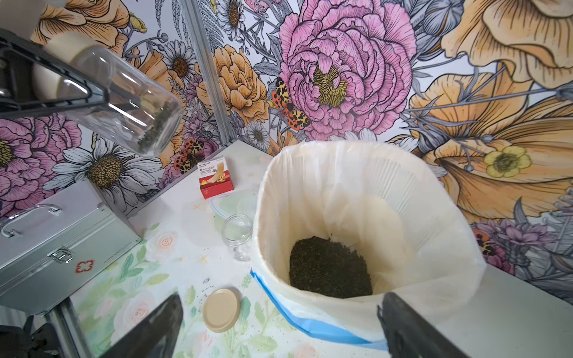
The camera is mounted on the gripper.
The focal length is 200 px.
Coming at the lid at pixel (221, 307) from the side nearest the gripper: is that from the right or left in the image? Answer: Right
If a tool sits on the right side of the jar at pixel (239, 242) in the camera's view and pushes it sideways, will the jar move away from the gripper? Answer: Yes
